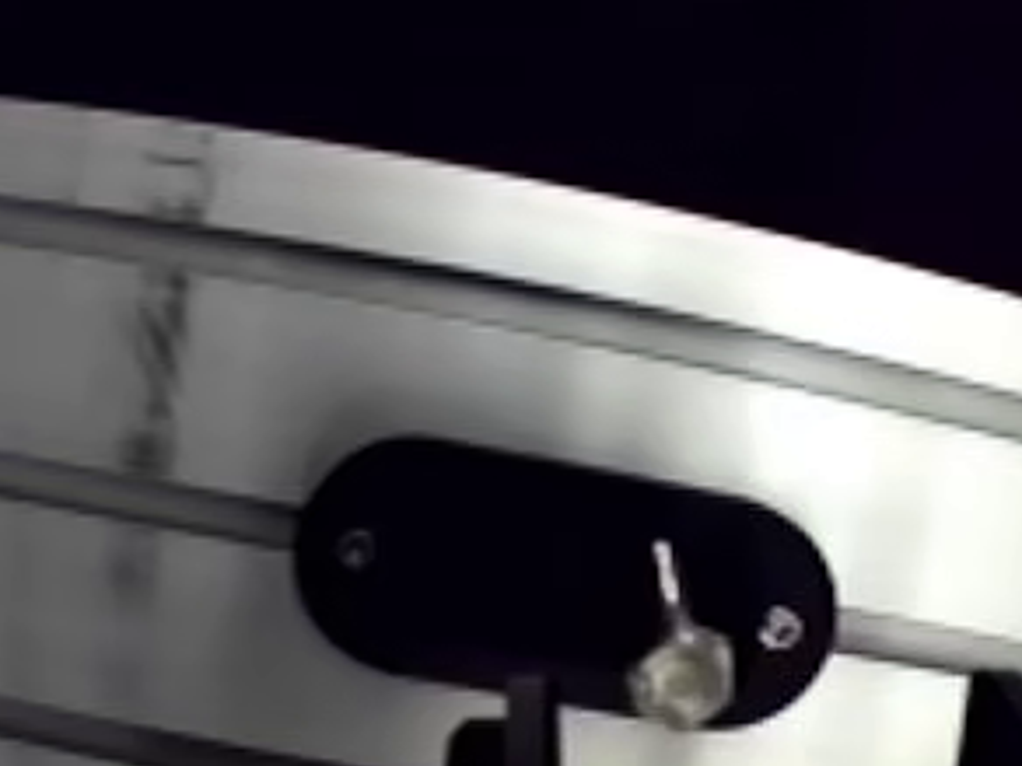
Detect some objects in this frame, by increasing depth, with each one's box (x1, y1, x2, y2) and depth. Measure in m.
1. metal key: [626, 542, 735, 731], 0.211 m
2. black oval plate: [294, 437, 836, 728], 0.249 m

